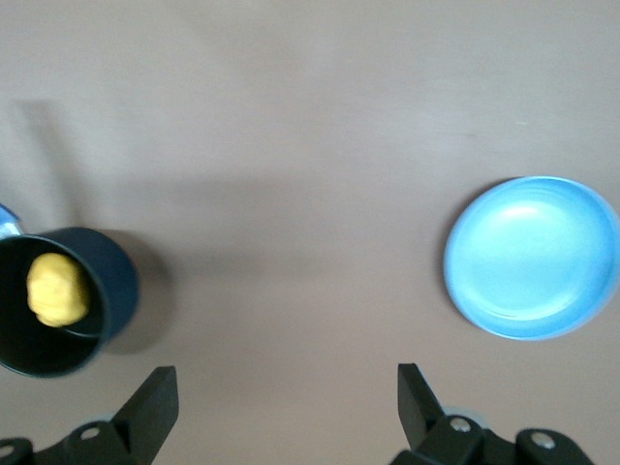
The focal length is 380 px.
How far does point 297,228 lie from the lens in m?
0.463

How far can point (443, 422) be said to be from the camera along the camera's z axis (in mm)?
106

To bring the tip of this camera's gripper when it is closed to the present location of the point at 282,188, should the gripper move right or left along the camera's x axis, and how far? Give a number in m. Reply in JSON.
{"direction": "left", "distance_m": 0.026}

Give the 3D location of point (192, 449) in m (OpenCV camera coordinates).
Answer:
(-0.172, 0.308, 0.532)

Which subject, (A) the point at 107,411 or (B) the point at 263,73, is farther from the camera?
(A) the point at 107,411

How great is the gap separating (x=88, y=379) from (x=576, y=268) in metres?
0.654

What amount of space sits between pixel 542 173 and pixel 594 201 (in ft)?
0.198

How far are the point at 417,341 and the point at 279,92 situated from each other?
1.151 ft

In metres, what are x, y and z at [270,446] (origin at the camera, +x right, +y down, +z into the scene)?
(-0.059, 0.299, 0.524)

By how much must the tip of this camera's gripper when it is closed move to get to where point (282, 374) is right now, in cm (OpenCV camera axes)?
(-2.9, 12.9, 33.8)

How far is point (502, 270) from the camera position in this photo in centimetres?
44.8

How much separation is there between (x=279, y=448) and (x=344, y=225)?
1.082 ft

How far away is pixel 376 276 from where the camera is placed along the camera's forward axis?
1.534 ft

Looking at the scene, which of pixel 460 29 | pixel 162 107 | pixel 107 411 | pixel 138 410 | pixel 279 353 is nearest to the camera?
pixel 138 410

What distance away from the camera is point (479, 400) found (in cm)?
49.0

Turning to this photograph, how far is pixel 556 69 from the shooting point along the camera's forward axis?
40.9 centimetres

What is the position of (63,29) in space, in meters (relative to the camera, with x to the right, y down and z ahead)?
(-0.291, -0.239, 0.434)

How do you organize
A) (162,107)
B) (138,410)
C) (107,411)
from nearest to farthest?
(138,410) < (162,107) < (107,411)

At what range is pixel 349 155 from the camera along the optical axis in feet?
1.451

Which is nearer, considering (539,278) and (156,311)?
(539,278)

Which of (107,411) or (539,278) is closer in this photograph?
(539,278)

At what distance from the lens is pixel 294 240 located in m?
0.466

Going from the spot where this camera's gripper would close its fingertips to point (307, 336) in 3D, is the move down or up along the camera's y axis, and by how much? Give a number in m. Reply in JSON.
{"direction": "down", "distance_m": 0.074}

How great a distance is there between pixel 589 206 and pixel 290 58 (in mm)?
380

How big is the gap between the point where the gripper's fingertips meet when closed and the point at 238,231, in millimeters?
322

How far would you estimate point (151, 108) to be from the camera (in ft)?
1.463

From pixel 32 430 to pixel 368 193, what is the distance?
586 millimetres
